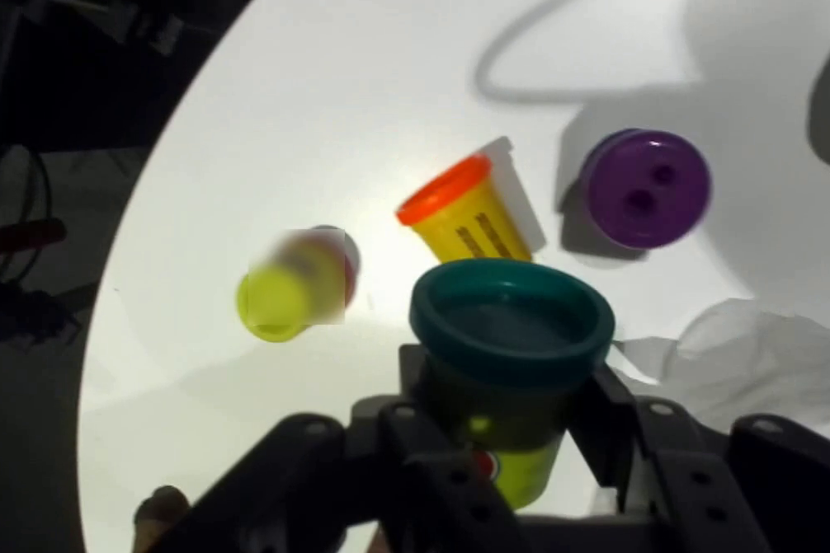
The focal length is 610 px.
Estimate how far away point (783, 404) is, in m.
0.280
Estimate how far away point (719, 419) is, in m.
0.287
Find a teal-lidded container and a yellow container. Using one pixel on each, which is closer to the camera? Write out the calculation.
Teal-lidded container: pixel (511, 320), depth ≈ 16.7 cm
Yellow container: pixel (456, 213), depth ≈ 27.2 cm
Compare the depths: 16.7 < 27.2
Closer to the camera: teal-lidded container
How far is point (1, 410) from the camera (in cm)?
154.3
